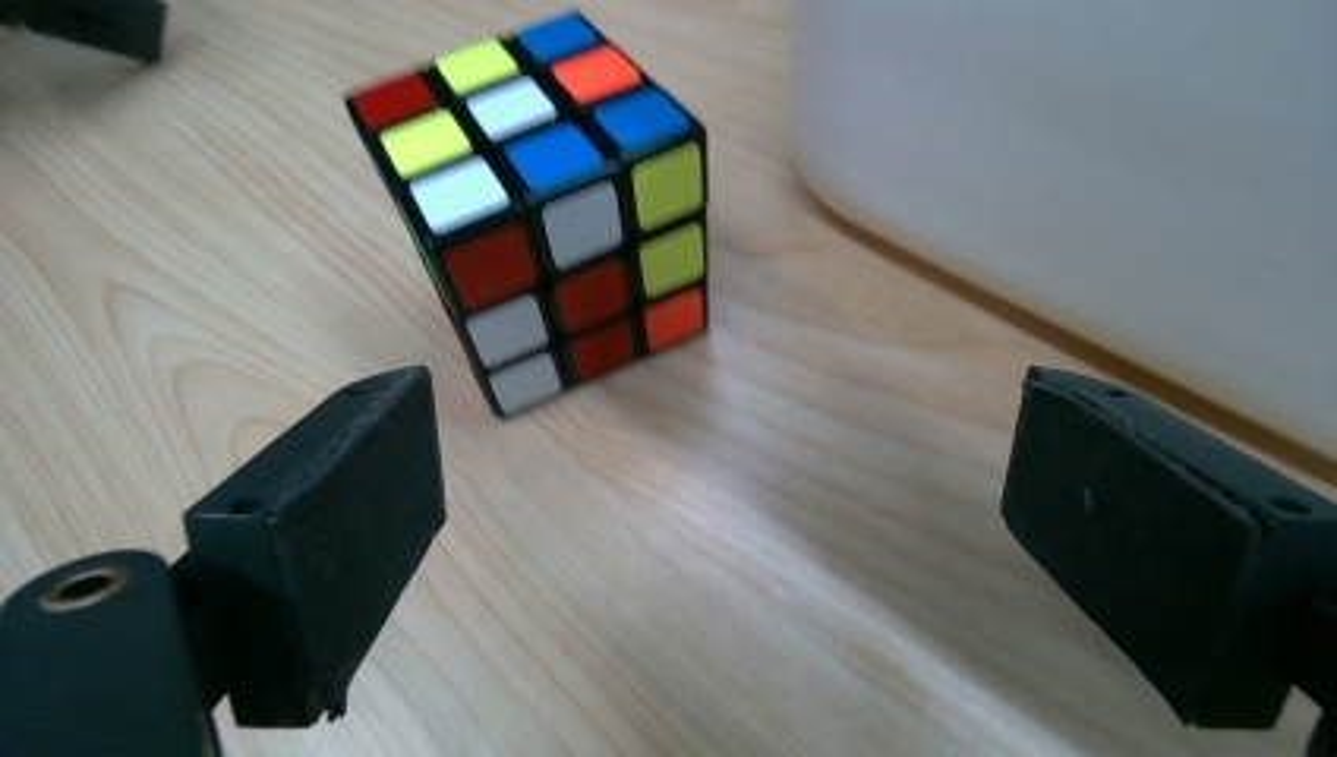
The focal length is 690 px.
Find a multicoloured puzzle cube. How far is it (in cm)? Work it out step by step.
Pixel: (537, 149)
Endpoints: (425, 262), (701, 130)
Apparent size = √((701 - 425)² + (262 - 130)²) = 306 px
Physical size ≈ 5.5 cm
Distance from the camera = focal length · physical size / apparent size = 690 · 5.5 / 306 = 12.4 cm
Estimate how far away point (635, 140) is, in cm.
12.5
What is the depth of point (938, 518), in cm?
13.8
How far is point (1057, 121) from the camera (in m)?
0.117
